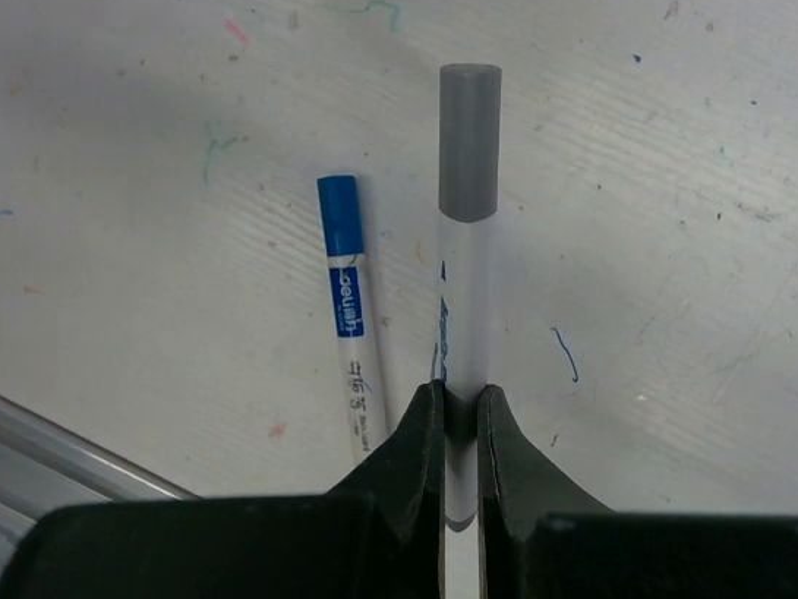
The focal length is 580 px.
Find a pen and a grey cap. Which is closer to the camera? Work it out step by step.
Pen: at (340, 204), depth ≈ 22.2 cm
Grey cap: at (470, 87), depth ≈ 10.8 cm
Compare the depths: 10.8 < 22.2
Closer: grey cap
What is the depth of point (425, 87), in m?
0.223
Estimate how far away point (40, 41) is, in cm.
24.1
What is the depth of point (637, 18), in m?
0.209
